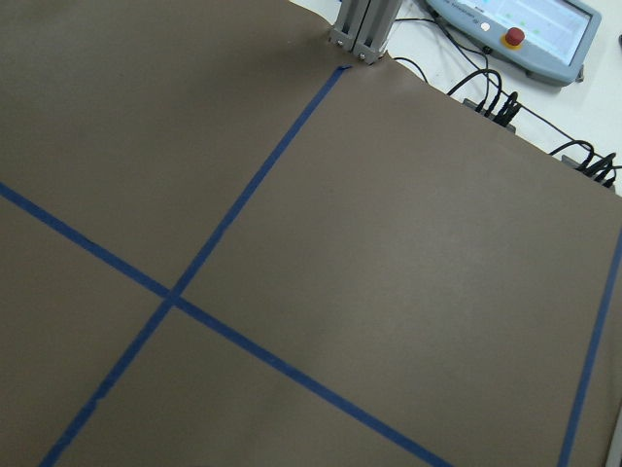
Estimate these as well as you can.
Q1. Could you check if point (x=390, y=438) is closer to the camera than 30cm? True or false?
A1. false

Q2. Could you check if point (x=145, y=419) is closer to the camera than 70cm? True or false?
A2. true

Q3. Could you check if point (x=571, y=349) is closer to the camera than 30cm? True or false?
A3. false

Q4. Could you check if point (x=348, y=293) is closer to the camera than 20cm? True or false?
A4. false

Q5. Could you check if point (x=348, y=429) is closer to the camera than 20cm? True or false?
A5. false

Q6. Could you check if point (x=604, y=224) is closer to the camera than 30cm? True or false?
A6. false

